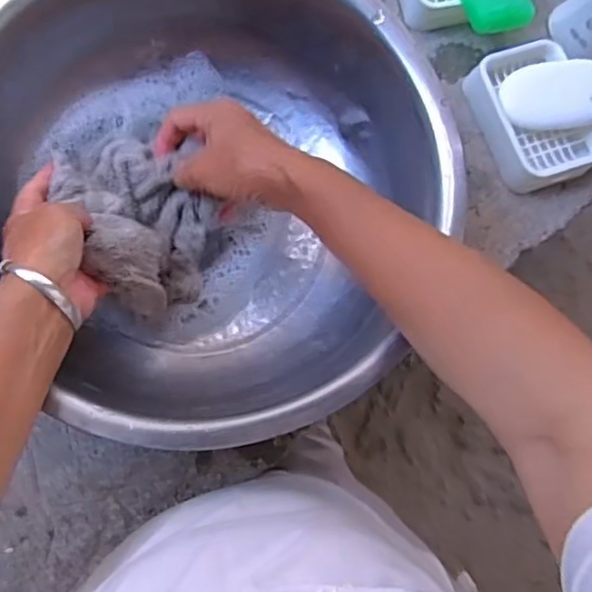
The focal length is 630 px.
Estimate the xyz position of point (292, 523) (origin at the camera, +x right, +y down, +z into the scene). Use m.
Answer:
(-0.003, 0.116, 0.324)

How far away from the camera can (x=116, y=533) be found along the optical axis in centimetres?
46.6

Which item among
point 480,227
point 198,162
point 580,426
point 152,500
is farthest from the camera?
point 480,227

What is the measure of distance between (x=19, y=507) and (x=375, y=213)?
33.9cm

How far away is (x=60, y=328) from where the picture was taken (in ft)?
1.13

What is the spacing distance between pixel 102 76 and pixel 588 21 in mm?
413

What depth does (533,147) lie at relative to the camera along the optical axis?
557mm

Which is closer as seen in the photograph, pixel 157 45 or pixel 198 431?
pixel 198 431

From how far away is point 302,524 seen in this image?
1.069ft

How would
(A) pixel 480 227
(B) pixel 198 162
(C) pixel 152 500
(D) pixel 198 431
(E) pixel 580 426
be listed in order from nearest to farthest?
1. (E) pixel 580 426
2. (D) pixel 198 431
3. (B) pixel 198 162
4. (C) pixel 152 500
5. (A) pixel 480 227

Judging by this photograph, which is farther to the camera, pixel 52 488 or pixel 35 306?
pixel 52 488

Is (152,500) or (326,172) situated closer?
(326,172)

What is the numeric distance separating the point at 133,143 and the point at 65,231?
14.6 centimetres

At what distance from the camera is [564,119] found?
56.5cm

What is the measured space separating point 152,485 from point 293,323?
166mm

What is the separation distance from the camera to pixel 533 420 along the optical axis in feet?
1.03

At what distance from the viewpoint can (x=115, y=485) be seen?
465 millimetres

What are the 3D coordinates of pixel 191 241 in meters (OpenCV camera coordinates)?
(-0.082, -0.043, 0.478)

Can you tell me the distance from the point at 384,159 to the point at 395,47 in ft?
0.27

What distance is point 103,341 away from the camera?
1.552 ft

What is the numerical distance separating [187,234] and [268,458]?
0.607 feet

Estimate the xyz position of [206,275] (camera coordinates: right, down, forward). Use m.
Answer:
(-0.074, -0.017, 0.503)

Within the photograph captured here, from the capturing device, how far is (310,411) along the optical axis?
0.40 m
